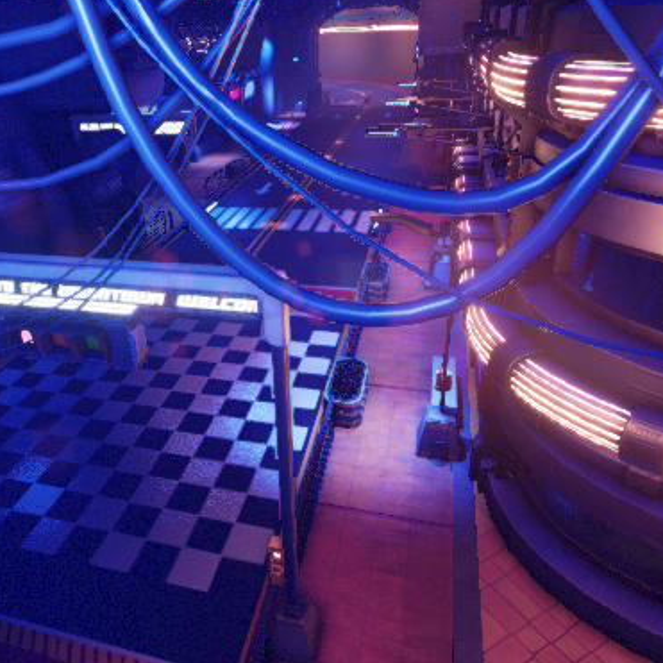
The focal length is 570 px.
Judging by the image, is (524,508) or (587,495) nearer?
(587,495)

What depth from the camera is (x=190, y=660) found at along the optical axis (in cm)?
1056

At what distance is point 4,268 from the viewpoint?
7.80 meters

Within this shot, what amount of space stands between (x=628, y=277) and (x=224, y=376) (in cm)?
1228

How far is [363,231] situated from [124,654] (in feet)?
77.0

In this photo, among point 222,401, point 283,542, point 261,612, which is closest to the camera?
point 283,542

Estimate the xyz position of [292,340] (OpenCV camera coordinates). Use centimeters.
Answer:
(-155, 27, 2051)

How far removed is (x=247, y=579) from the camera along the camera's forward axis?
12050mm

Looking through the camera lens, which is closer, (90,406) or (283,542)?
(283,542)

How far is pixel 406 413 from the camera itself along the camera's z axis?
16.7 metres

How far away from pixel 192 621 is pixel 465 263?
960 centimetres

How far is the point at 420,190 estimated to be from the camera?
15.4 ft

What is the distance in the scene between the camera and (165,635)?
10.9m

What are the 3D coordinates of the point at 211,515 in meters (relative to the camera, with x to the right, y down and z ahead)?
(-2.90, 4.28, 13.46)

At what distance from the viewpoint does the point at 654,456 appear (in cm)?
878

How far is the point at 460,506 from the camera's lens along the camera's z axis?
13.7 m

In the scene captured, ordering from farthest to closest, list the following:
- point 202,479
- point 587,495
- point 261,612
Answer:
point 202,479
point 261,612
point 587,495

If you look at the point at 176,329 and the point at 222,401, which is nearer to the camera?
the point at 222,401

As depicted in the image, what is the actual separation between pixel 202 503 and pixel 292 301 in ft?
33.3

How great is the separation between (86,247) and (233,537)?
721 inches

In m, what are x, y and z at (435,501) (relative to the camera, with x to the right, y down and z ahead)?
(2.23, 3.83, 13.89)

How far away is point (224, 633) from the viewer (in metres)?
11.0

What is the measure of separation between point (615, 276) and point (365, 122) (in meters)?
54.5
